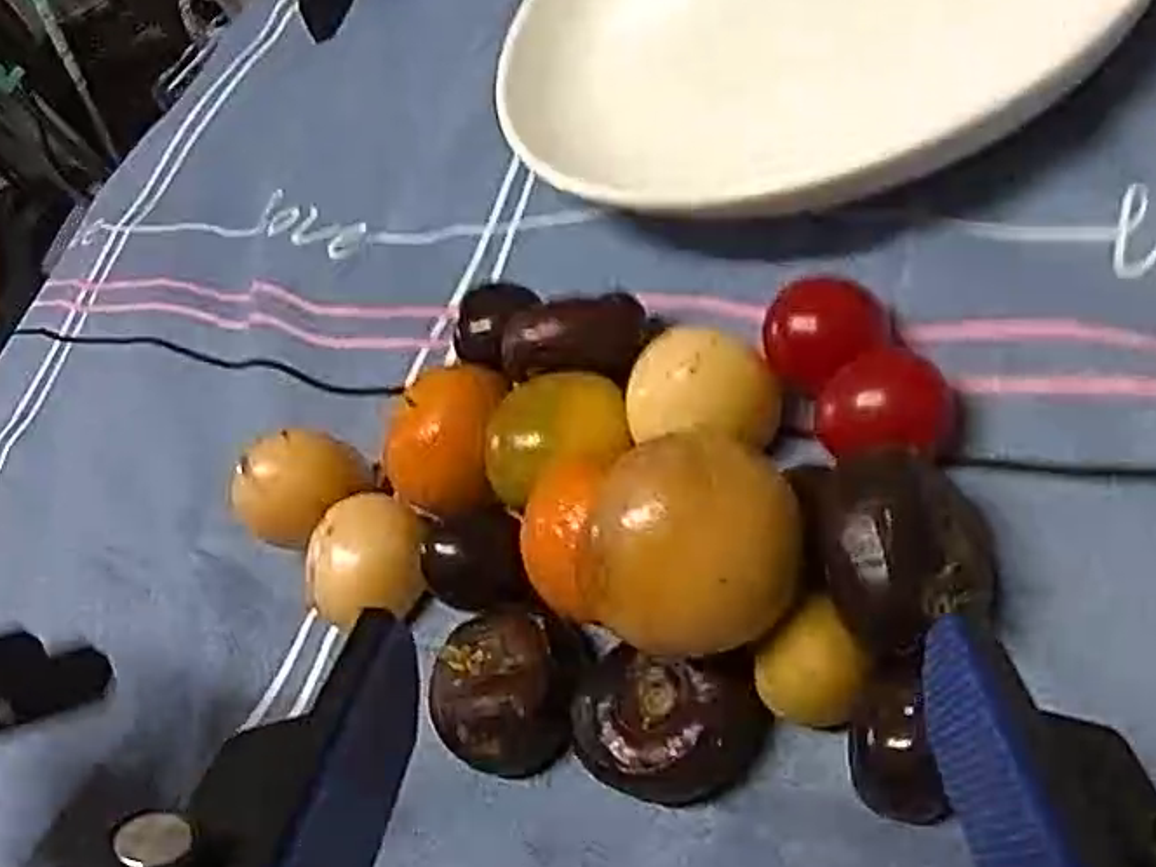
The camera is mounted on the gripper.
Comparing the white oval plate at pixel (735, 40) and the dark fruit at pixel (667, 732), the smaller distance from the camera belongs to the dark fruit.
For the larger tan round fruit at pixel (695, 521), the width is 4.0 cm.
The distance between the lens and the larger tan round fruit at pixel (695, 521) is 19.9 cm.
